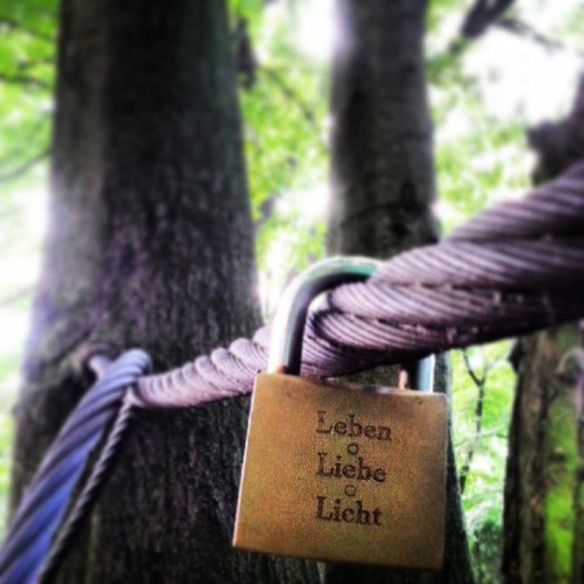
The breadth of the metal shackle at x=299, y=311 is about 41 mm.
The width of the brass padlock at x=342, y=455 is 51 mm.
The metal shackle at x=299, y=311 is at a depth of 223 mm.
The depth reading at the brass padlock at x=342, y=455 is 217 mm.
